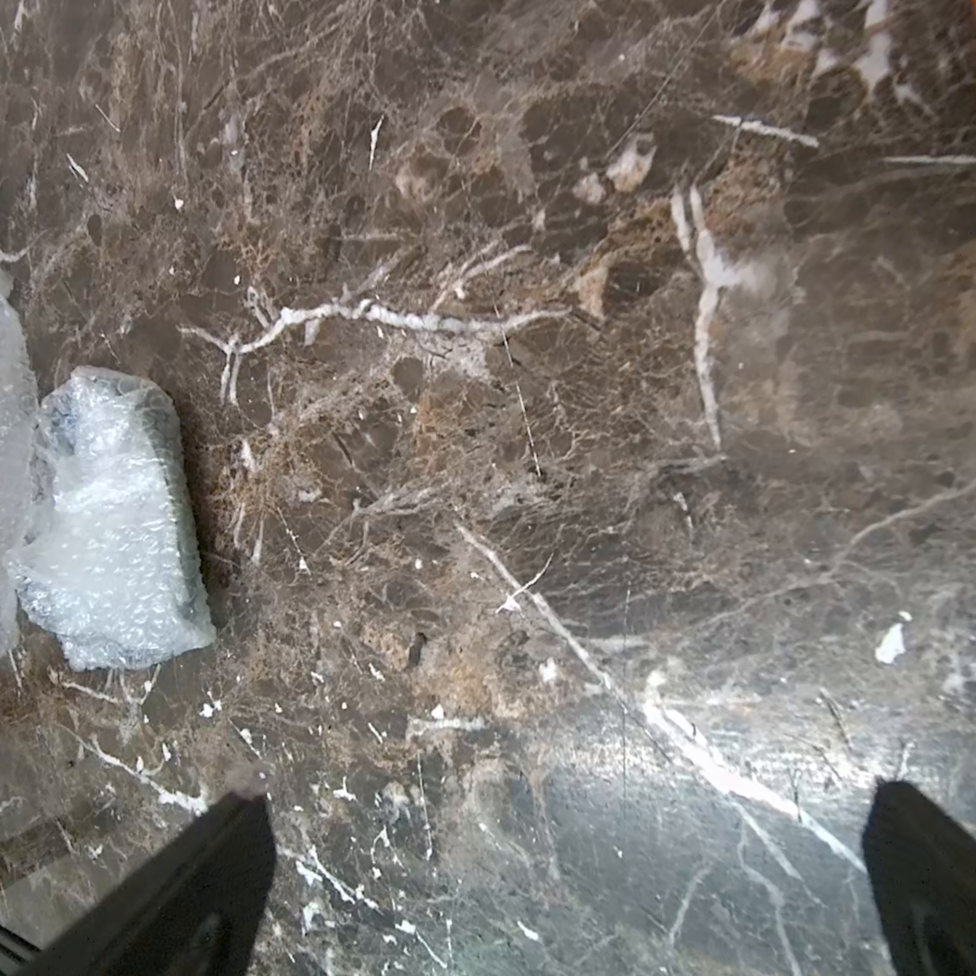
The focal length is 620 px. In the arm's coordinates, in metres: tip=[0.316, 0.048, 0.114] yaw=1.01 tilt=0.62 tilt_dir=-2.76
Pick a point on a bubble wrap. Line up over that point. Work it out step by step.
Bubble wrap: at (103, 565)
Spot straight below the gripper: (748, 611)
Offset right in the image ≈ -0.308 m
Offset up in the image ≈ -0.021 m (as if seen from straight overhead; perspective puts the point's pixel above the landing spot)
Image right, in the arm's axes = (cos(yaw), sin(yaw)) = (cos(1.01), sin(1.01)) = (0.532, 0.847)
Image up, in the arm's axes = (-sin(yaw), cos(yaw)) = (-0.847, 0.532)
Move = offset right · image right + offset up · image up = -0.308 · (0.532, 0.847) + (-0.021) · (-0.847, 0.532) = (-0.146, -0.272) m
New position = tip + move = (0.316, 0.048) + (-0.146, -0.272) = (0.170, -0.224) m
Length of the move = √((-0.146)² + (-0.272)²) = 0.309 m
Already lined up (within 0.02 m)? 0.309 ≥ 0.02, so no
